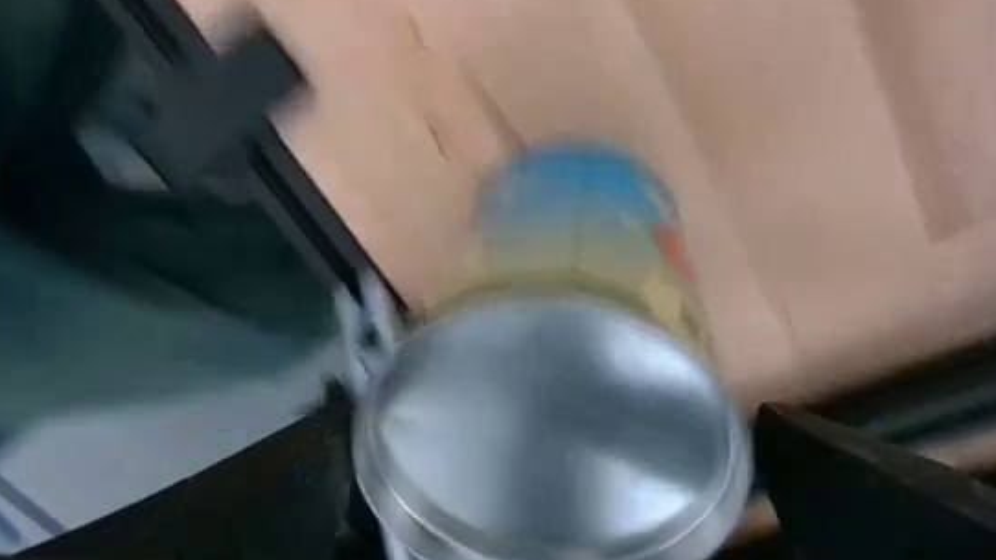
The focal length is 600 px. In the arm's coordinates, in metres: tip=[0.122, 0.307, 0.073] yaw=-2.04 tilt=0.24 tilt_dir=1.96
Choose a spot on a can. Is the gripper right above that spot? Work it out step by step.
Can: pixel (556, 446)
Going straight down, the gripper lands at: (564, 425)
Error right in the picture ~ -0.001 m
Error up in the picture ~ 0.008 m (as if seen from straight overhead; perspective puts the point's pixel below the landing spot)
Picture right, in the arm's axes = (cos(yaw), sin(yaw)) = (cos(-2.04), sin(-2.04)) = (-0.452, -0.892)
Picture up, in the arm's axes = (-sin(yaw), cos(yaw)) = (0.892, -0.452)
Move = error right * picture right + error up * picture up = -0.001 * (-0.452, -0.892) + 0.008 * (0.892, -0.452) = (0.008, -0.003) m
Goal = tip + move = (0.122, 0.307) + (0.008, -0.003) = (0.130, 0.304) m
Length of the move = sqrt(0.008**2 + (-0.003)**2) = 0.009 m
Lined up (within 0.02 m)? 0.009 < 0.02, so yes
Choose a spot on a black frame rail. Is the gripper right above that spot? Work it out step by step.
Black frame rail: pixel (304, 203)
Going straight down, the gripper lands at: (564, 425)
Error right in the picture ~ -0.086 m
Error up in the picture ~ 0.010 m
Picture right, in the arm's axes = (cos(yaw), sin(yaw)) = (cos(-2.04), sin(-2.04)) = (-0.452, -0.892)
Picture up, in the arm's axes = (-sin(yaw), cos(yaw)) = (0.892, -0.452)
Move = error right * picture right + error up * picture up = -0.086 * (-0.452, -0.892) + 0.010 * (0.892, -0.452) = (0.048, 0.072) m
Goal = tip + move = (0.122, 0.307) + (0.048, 0.072) = (0.170, 0.379) m
Length of the move = sqrt(0.048**2 + 0.072**2) = 0.087 m
Lined up (within 0.02 m)? 0.087 >= 0.02, so no
